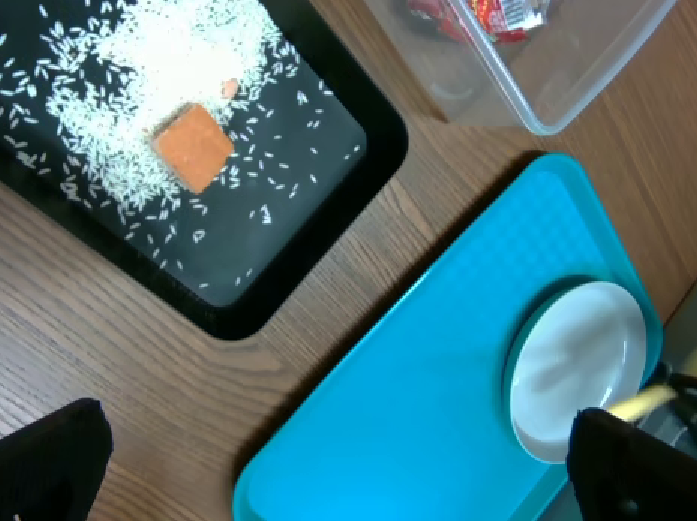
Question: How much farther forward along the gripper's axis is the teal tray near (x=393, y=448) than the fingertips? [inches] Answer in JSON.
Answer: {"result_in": 9.1}

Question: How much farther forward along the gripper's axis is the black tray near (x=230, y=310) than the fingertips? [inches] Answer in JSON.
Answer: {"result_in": 8.3}

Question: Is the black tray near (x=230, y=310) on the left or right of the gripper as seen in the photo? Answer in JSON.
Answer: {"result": "left"}

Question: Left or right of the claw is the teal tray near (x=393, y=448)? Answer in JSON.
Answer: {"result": "right"}

